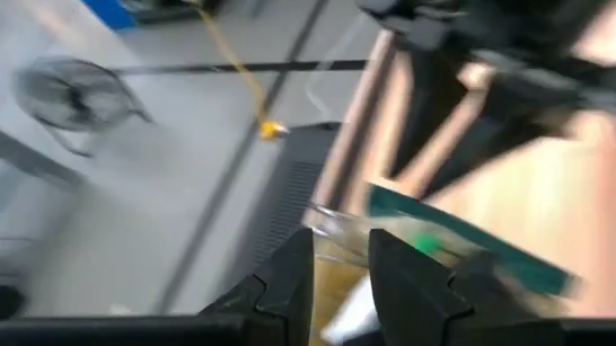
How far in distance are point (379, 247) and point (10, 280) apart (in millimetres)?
2652

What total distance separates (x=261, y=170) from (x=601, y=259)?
1482mm

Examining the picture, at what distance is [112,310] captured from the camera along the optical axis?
1625 mm

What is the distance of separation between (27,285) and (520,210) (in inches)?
95.71

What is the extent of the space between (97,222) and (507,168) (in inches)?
84.81

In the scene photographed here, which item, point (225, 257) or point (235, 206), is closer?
point (225, 257)

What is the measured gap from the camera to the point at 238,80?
2207 millimetres

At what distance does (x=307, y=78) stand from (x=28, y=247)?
6.262 ft

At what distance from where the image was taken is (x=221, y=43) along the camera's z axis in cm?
256.4

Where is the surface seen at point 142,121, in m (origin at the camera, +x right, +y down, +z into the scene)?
(-1.084, -0.338, 2.402)

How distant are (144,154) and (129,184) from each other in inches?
7.97

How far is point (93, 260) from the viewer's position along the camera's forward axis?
185.3 cm

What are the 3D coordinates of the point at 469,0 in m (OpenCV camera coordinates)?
(0.081, -0.086, 0.183)

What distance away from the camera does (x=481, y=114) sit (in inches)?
6.81

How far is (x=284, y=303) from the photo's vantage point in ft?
0.208

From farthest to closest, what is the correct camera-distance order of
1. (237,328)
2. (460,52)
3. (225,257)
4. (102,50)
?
1. (102,50)
2. (225,257)
3. (460,52)
4. (237,328)

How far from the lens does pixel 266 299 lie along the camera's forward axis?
64 mm

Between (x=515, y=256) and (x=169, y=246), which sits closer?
(x=515, y=256)

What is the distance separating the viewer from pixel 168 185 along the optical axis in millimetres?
1937

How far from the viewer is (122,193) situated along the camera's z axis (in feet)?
6.764

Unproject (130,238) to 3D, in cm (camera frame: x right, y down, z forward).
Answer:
(-89.7, 33.1, 183.0)

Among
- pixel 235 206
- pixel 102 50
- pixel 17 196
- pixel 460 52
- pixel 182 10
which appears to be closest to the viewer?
pixel 460 52

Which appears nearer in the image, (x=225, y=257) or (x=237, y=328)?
(x=237, y=328)
